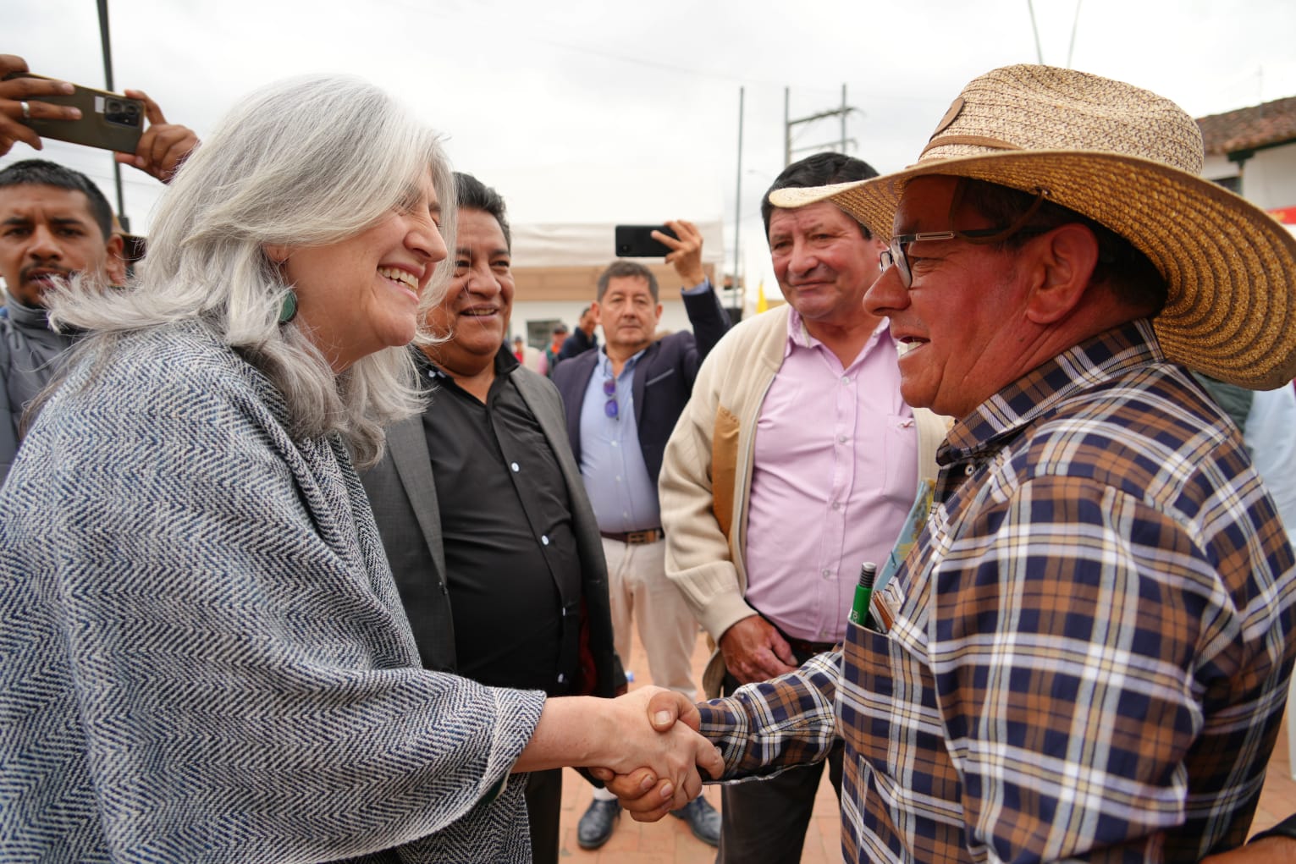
Question: How far does the camera sit from the cream cardigan at (x=726, y=477)?
Answer: 5.5ft.

Question: Let me know the length of the man in blue blazer at (x=631, y=464).
Answer: 5.5ft.

Question: Of the dark blazer at (x=427, y=557) and the man in blue blazer at (x=631, y=464), which has the smaller depth?
Answer: The dark blazer.

Question: Let me check the distance from the cream cardigan at (x=726, y=477) to the dark blazer at (x=427, y=557).
Answer: 1.9ft.

Question: The dark blazer at (x=427, y=557) — how wide is it in reality?
Answer: 1.6ft.

Question: Compared to 2.3ft, is the cream cardigan at (x=726, y=477) wider?
Answer: No.

